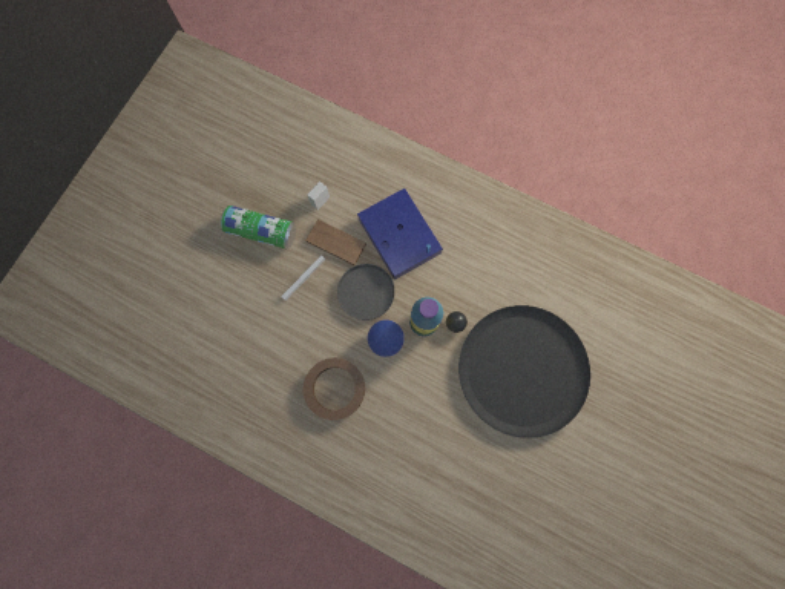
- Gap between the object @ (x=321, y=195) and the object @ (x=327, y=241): 2.2 centimetres
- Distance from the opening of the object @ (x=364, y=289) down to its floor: 1.2 centimetres
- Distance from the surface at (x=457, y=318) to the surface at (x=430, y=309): 12.0 centimetres
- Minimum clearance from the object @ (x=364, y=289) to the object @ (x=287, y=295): 5.0 centimetres
